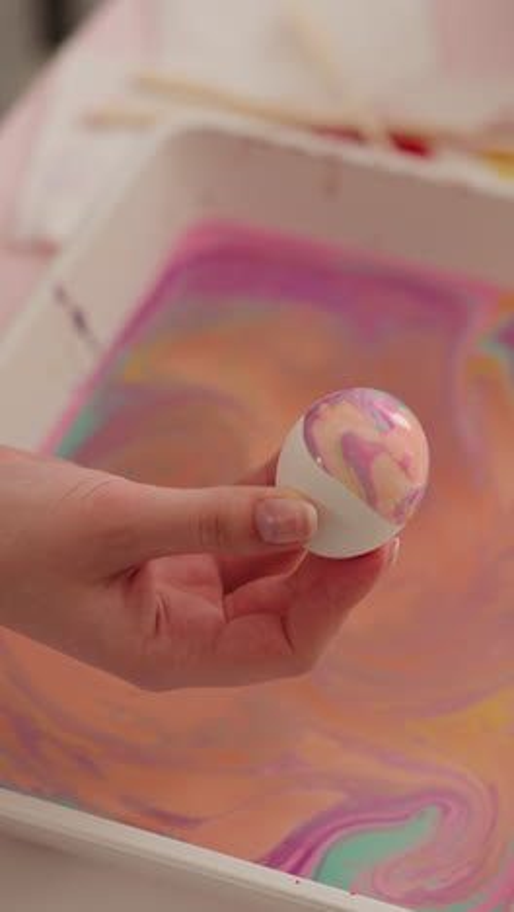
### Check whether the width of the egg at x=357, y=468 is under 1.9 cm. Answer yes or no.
no

